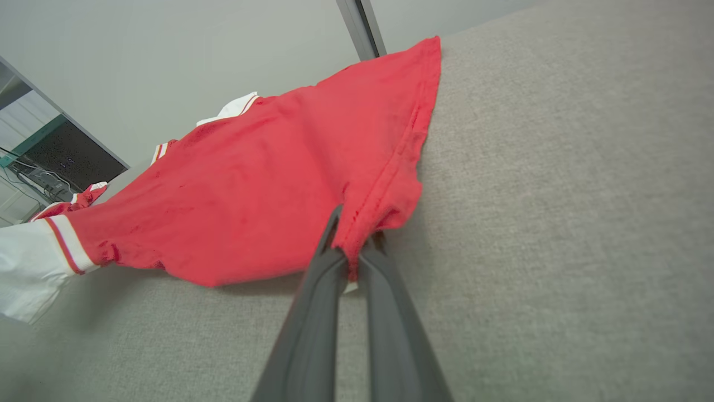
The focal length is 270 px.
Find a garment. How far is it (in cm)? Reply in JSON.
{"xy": [216, 219], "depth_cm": 22.5}
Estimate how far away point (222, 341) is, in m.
0.163
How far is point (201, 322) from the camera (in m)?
0.178
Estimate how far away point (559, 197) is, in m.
0.134
